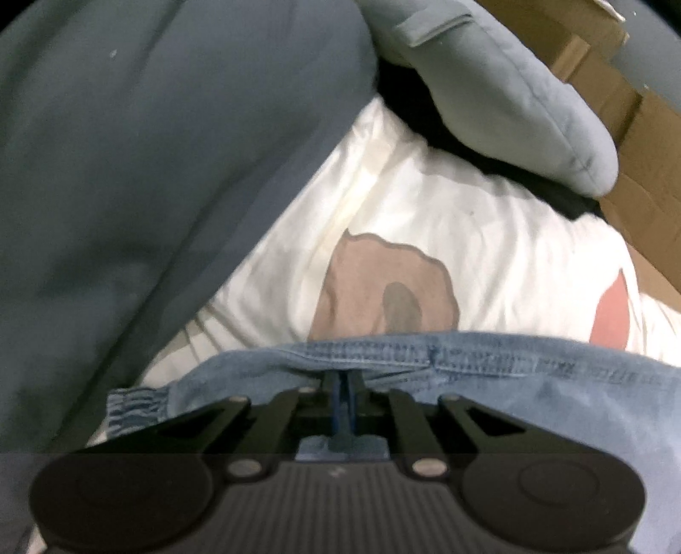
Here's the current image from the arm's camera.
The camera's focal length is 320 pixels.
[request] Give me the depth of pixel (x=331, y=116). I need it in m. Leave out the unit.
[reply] 0.167
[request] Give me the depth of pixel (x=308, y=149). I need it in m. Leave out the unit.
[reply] 0.165
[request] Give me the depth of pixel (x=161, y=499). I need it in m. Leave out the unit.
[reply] 0.043
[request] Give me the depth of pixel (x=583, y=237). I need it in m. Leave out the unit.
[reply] 0.159
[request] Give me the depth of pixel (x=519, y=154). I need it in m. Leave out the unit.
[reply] 0.178
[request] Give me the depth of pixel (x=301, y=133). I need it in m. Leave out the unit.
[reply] 0.158
